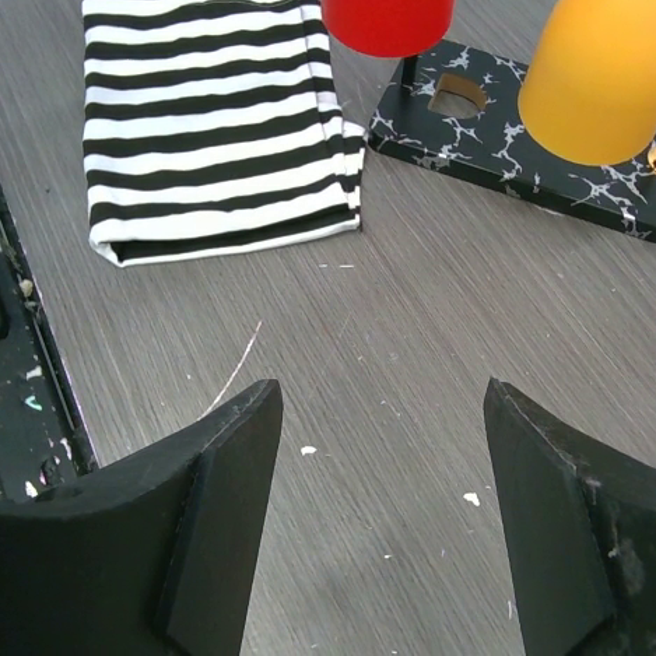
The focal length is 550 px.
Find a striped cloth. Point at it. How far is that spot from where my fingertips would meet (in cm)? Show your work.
Where the fingertips would meet: at (381, 392), depth ≈ 14.9 cm
Striped cloth: at (221, 148), depth ≈ 43.4 cm
Forward = object depth - fingertip depth = 43.4 - 14.9 = 28.5 cm
Right of the fingertips ≈ -13.1 cm
Down from the fingertips ≈ -15.9 cm
Straight-line distance = √(forward² + right² + down²) = √(28.5² + (-13.1)² + (-15.9)²) = 35.2 cm
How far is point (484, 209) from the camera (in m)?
0.441
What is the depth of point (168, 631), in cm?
7.5
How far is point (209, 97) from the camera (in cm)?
45.7
